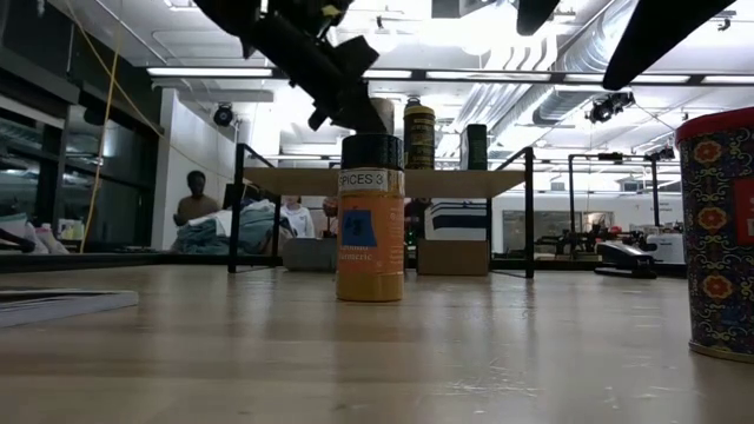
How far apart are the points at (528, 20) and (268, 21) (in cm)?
38.9
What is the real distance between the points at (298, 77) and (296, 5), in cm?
9.3
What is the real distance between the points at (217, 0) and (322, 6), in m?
0.128
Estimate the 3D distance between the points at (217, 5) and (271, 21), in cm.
6.7
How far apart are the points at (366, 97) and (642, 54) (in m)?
0.363
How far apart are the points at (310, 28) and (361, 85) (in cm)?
10.5
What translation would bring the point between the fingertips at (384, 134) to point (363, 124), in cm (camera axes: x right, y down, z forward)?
-2.9, -0.9, -2.6
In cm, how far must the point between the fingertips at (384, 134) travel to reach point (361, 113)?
4.8
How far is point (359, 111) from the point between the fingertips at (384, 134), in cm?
5.1
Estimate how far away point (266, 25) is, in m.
0.476
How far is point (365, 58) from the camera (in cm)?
44.7
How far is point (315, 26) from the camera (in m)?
0.520
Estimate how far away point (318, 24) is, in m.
0.511
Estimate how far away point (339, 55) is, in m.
0.506
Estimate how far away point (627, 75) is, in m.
0.210
